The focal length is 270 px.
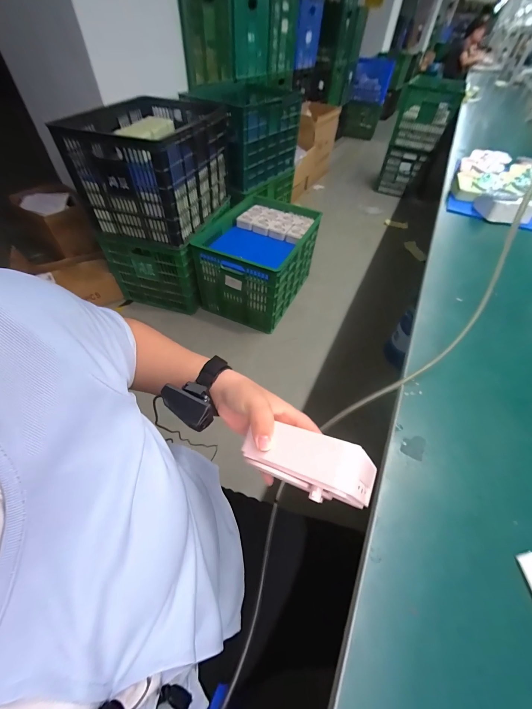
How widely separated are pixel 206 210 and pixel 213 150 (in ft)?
0.813

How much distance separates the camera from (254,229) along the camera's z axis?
1444mm

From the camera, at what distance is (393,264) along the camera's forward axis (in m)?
1.632

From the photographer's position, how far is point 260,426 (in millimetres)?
284

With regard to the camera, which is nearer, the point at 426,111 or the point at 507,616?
the point at 507,616

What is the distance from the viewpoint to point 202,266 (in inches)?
51.63

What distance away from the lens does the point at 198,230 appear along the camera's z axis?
52.60 inches

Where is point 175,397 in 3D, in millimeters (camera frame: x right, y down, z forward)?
(-112, 53, 340)

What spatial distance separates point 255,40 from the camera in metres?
1.539

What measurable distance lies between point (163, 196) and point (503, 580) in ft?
4.330

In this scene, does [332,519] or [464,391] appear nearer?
[464,391]

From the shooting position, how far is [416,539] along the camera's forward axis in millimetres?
310

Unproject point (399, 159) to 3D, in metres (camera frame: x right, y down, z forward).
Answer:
(1.088, -1.596, 2.242)

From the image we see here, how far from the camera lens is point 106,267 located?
1.425 m

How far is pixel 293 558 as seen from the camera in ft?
1.506

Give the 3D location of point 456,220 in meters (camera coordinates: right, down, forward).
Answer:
(0.551, -0.387, 0.793)

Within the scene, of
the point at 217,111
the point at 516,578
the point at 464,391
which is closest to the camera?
the point at 516,578

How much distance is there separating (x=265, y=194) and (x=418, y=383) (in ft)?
5.564

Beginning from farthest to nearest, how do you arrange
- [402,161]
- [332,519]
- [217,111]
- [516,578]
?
[402,161]
[217,111]
[332,519]
[516,578]

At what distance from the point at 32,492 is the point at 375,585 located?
31.9 cm

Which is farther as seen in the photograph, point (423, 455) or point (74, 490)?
point (423, 455)

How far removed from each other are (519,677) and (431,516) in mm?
126

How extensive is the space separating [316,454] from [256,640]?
34.9 cm
